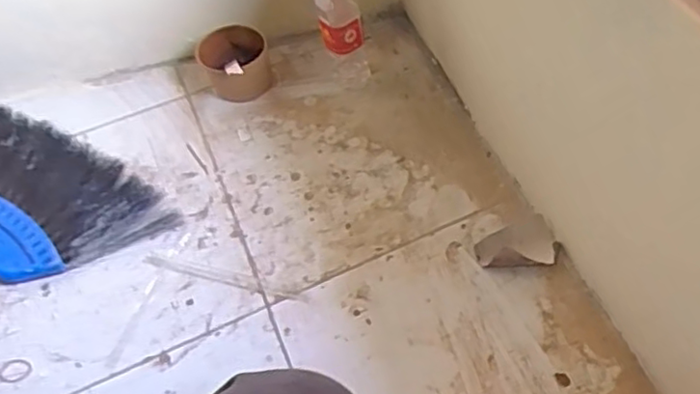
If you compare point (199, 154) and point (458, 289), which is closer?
point (458, 289)

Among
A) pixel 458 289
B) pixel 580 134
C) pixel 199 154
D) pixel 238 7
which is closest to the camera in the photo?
pixel 580 134

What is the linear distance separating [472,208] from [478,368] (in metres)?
0.217

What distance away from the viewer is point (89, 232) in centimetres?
86.5

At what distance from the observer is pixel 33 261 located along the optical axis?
0.851 m

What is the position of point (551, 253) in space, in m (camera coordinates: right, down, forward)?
(0.249, 0.070, 0.761)

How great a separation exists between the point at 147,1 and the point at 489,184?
57.7cm

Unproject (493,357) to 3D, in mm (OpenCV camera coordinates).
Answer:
(163, 182, 711)

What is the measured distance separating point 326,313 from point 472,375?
189 mm

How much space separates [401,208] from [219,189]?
251 mm

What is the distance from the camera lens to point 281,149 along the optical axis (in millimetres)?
928

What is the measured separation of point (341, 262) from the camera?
81.8 cm

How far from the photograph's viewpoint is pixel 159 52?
1.070 m

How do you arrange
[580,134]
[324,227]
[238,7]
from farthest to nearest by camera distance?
[238,7]
[324,227]
[580,134]

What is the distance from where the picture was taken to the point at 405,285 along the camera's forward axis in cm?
78.4

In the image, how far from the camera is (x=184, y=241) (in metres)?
0.861

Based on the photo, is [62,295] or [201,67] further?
[201,67]

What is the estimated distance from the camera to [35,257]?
2.796ft

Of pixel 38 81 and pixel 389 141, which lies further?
pixel 38 81

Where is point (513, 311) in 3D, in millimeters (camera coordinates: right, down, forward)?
(195, 136, 741)

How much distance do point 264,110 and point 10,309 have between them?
1.346ft

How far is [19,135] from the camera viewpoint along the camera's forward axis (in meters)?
0.946

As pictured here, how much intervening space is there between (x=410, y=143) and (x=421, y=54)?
0.173 metres
